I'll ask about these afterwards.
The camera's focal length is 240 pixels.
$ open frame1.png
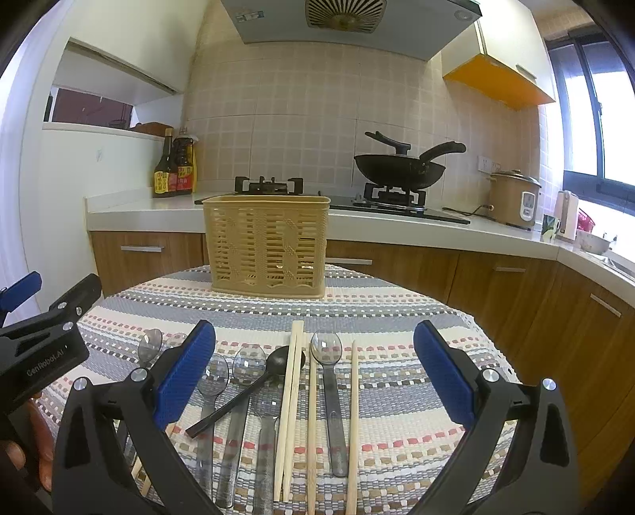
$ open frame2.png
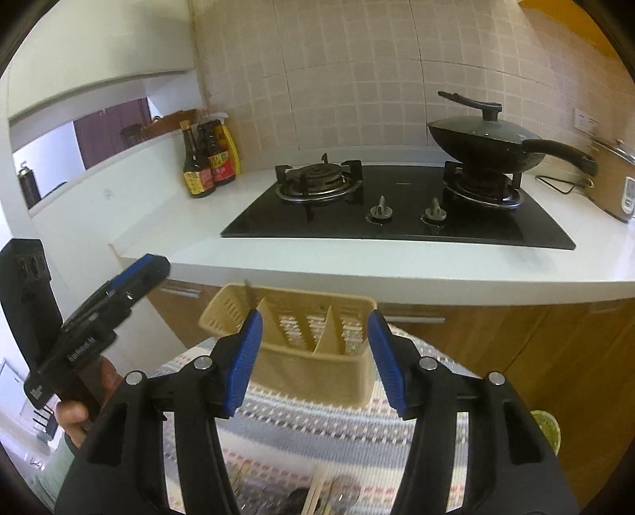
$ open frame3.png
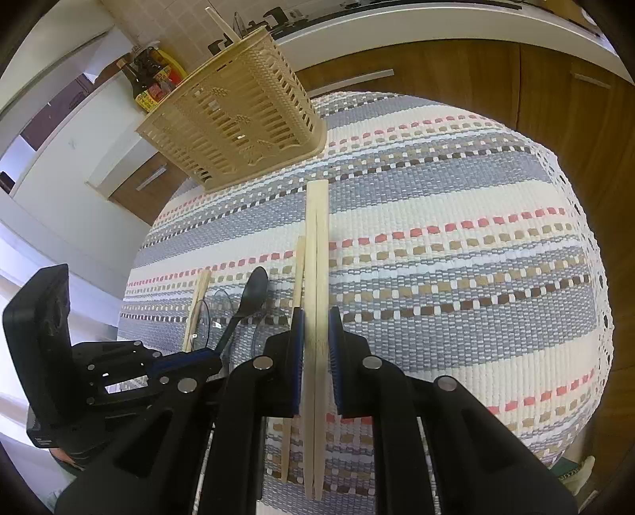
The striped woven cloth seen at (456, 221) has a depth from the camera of 0.151 metres.
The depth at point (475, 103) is 0.275 metres.
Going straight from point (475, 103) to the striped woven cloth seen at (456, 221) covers 0.307 metres.
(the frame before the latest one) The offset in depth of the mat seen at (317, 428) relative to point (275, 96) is -0.457 metres.
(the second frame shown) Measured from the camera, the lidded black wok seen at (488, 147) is 0.331 metres away.
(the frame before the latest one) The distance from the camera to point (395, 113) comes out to 0.659 metres.
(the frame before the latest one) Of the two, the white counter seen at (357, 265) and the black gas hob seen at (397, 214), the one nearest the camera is the white counter.
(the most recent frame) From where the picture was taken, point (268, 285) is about 0.198 metres away.
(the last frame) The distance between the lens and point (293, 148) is 0.238 metres.
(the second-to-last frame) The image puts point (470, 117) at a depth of 0.424 metres.
